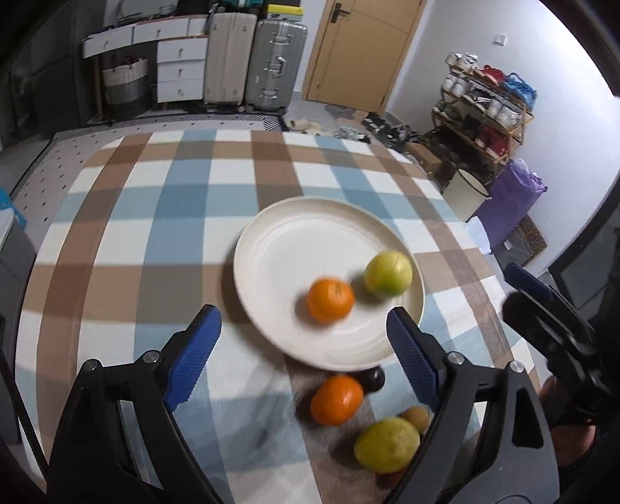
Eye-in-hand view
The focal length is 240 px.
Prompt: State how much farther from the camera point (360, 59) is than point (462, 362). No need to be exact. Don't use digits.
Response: one hundred sixty-six centimetres

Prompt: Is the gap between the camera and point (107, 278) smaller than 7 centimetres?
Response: no

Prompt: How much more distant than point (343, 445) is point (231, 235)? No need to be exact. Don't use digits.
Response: eleven centimetres

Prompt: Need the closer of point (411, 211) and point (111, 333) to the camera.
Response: point (111, 333)

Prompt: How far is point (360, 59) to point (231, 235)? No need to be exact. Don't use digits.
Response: two hundred thirty-six centimetres

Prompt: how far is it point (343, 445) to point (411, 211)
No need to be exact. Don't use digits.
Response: thirty-five centimetres

